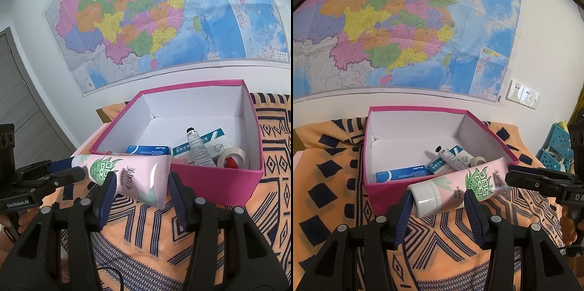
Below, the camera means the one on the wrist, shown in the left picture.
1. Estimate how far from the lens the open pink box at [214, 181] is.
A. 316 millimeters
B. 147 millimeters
B.
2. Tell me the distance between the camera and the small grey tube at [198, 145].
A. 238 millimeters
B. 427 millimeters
A.
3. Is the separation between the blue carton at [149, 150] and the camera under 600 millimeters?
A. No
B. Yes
B.
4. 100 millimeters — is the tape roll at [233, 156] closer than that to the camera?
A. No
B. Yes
A.
